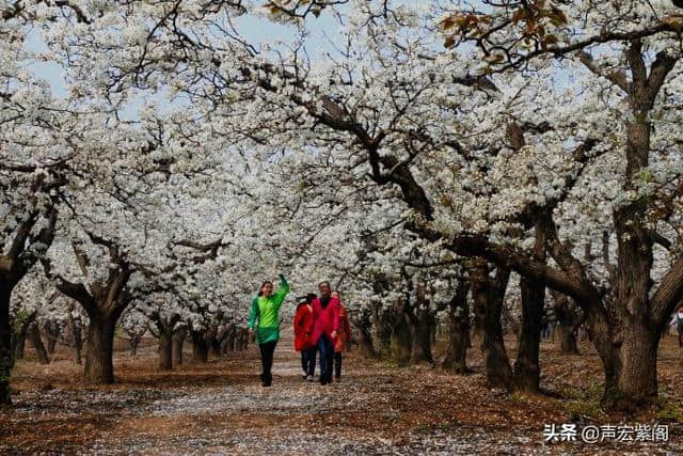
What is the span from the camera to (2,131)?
14.4 metres

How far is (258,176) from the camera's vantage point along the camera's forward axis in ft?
63.8

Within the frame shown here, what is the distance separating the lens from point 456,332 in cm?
2722

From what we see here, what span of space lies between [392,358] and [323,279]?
34.9 feet

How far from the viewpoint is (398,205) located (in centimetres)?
2008

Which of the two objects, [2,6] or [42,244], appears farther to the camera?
[42,244]

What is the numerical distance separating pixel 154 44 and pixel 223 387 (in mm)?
11933

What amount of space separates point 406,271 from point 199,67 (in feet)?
58.1

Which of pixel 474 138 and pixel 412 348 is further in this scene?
pixel 412 348

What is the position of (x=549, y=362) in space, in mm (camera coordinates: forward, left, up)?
(31688, -8063, -5223)

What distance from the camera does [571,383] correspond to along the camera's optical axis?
22.0m

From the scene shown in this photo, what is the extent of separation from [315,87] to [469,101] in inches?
202

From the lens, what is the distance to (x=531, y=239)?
17.6 metres

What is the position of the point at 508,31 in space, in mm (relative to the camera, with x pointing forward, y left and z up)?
(13109, -2684, 3156)

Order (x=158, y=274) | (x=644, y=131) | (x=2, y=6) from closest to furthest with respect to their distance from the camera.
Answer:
(x=2, y=6)
(x=644, y=131)
(x=158, y=274)

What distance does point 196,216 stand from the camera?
29.5 metres

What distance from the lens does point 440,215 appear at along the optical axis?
13.0 m

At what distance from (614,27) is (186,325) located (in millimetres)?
34821

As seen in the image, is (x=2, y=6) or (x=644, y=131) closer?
(x=2, y=6)

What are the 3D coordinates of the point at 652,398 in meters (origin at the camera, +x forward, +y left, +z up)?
(12.89, -4.92, -2.70)

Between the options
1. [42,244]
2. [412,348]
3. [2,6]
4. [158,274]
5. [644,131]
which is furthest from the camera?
[412,348]

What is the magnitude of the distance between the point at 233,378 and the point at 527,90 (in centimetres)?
1518

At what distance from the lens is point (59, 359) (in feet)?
187
